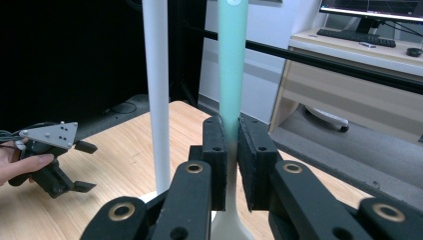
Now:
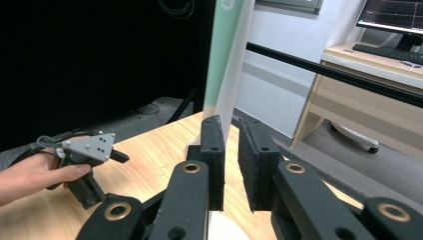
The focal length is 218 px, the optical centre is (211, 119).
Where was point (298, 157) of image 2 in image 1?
[276, 142]
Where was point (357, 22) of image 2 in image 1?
[320, 8]
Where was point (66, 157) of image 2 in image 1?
[27, 149]
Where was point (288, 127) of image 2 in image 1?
[264, 114]
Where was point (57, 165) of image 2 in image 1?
[18, 157]
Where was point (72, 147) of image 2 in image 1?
[30, 136]
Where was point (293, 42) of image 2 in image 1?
[262, 30]
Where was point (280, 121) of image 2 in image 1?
[257, 109]
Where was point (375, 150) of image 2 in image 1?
[346, 129]
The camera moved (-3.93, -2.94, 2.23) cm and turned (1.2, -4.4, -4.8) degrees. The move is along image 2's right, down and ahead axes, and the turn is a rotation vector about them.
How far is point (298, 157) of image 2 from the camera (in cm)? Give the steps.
Same point in image 1: (276, 142)
Lens distortion: small
With the camera's turn undone = (276, 142) rotated by (-1.2, 4.4, 4.8) degrees = (292, 154)
Shift in x = 292 - 298 = -6 px, too small to triangulate
Depth ≈ 170.9 cm
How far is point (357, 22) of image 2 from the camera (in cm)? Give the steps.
Same point in image 1: (320, 8)
Lens distortion: small
With the camera's turn undone = (320, 8) rotated by (-1.2, 4.4, 4.8) degrees = (350, 19)
Shift in x = 350 - 357 = -7 px, too small to triangulate
Depth ≈ 149.5 cm
